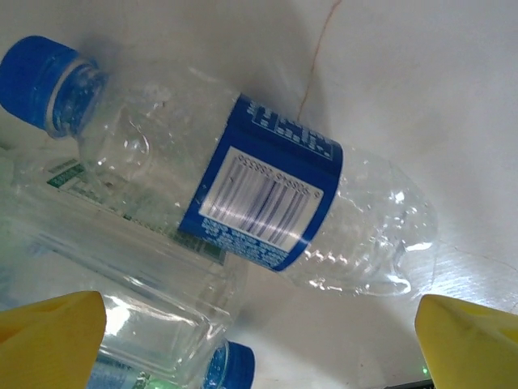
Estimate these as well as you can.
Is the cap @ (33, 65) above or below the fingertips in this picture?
In the picture, the cap @ (33, 65) is above the fingertips.

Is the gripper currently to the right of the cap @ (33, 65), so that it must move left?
yes

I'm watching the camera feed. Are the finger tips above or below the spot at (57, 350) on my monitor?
In the picture, the finger tips are above the spot at (57, 350).

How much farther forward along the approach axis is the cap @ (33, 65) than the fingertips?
Estimated 1.6 inches.

